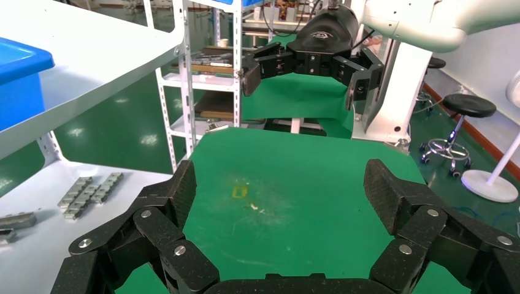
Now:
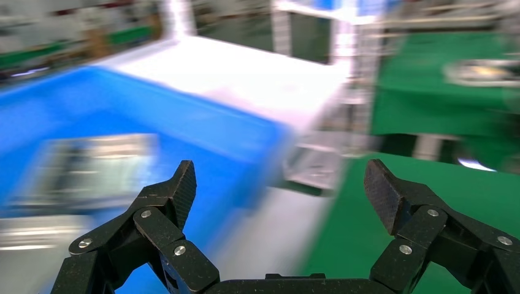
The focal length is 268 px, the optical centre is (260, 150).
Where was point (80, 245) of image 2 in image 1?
on the gripper
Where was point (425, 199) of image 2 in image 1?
on the gripper
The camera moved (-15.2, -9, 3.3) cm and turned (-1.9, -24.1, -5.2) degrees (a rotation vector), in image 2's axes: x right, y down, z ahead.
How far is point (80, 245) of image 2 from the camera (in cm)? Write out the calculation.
Same point in image 1: it moves with the camera, so can't triangulate
Depth by eye ≈ 9.1 cm
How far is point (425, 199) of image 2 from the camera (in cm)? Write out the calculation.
Same point in image 1: it moves with the camera, so can't triangulate
Depth by eye ≈ 11.4 cm
